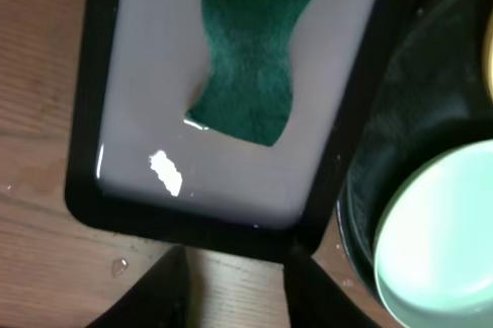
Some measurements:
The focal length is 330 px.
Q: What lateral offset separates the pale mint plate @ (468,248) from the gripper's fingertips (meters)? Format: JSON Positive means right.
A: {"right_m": 0.207}
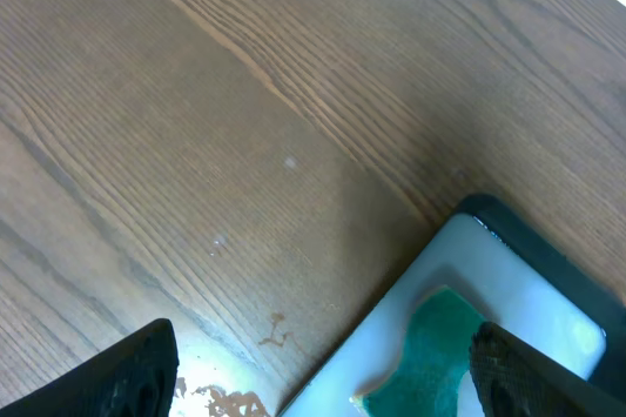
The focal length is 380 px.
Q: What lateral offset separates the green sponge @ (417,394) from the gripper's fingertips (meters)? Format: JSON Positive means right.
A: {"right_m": 0.073}
